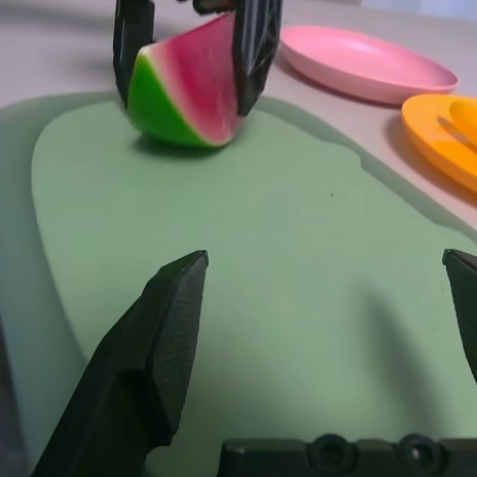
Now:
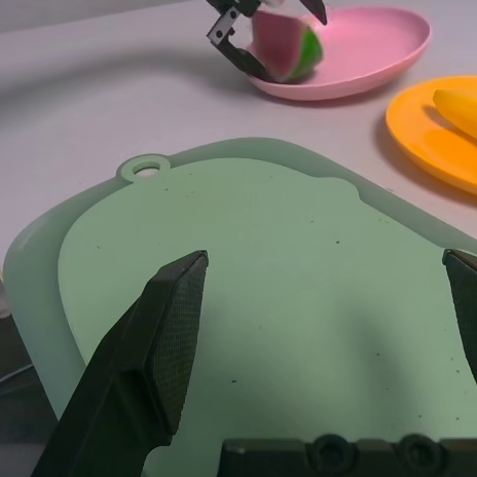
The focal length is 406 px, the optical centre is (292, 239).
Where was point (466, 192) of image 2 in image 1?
[466, 191]
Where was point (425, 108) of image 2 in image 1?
[440, 119]
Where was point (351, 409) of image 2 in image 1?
[318, 335]
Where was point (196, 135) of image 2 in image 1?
hidden
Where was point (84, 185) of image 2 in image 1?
[88, 92]
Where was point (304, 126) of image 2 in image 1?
[320, 104]
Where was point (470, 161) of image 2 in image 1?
[474, 168]
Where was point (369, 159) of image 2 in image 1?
[378, 144]
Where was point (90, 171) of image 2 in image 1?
[98, 83]
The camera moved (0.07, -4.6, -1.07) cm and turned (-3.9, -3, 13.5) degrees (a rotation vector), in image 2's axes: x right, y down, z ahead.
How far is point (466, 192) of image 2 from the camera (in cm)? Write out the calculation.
Match in image 1: (466, 191)
Lens distortion: small
Without the rotation = (466, 191) rotated by (3.9, 3, -13.5) degrees = (474, 118)
Disparity in y = 118 - 192 = -74 px
Pixels from centre = 118 - 239 = -121 px
Depth = (focal length * move down - pixels from centre * move ahead) / disparity = (406 * (-4.6) - (-121) * (-1.07)) / (-74) = (-1867.6 - 129.47) / (-74) = -1997.07 / (-74) = 27.0 cm
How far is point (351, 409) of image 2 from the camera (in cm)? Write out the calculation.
Match in image 1: (318, 335)
Lens distortion: small
Without the rotation = (318, 335) rotated by (3.9, 3, -13.5) degrees = (357, 296)
Disparity in y = 296 - 409 = -113 px
Pixels from centre = 296 - 239 = 57 px
Depth = (focal length * move down - pixels from centre * move ahead) / disparity = (406 * (-4.6) - 57 * (-1.07)) / (-113) = (-1867.6 - (-60.99)) / (-113) = -1806.61 / (-113) = 16.0 cm
